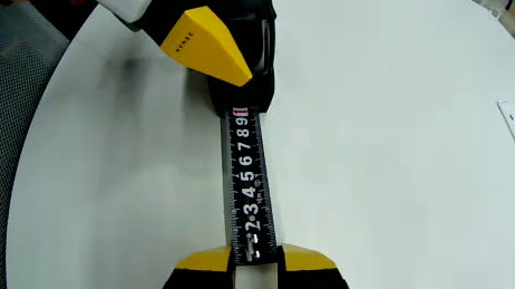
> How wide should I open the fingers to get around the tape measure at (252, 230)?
0.023 m
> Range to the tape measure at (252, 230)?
0.117 m
